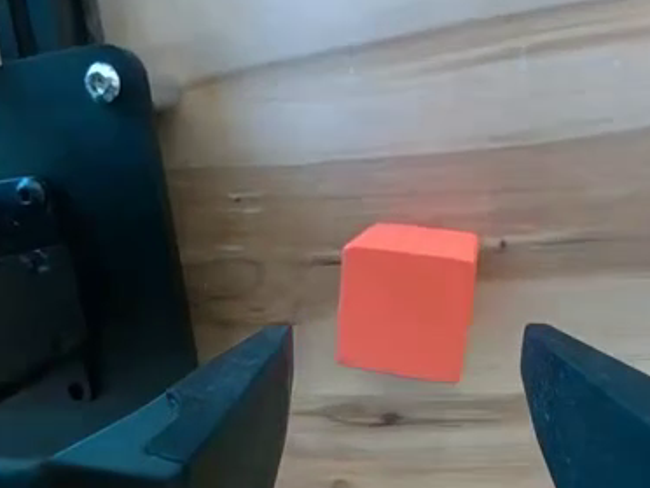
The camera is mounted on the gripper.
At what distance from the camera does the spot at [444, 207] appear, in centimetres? approximately 14.9cm
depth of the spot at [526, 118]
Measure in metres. approximately 0.138m
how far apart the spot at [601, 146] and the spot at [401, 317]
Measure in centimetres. approximately 6.5cm
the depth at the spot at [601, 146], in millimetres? approximately 134mm
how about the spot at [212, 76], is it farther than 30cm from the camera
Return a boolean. false
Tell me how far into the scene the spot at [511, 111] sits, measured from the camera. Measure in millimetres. approximately 139mm
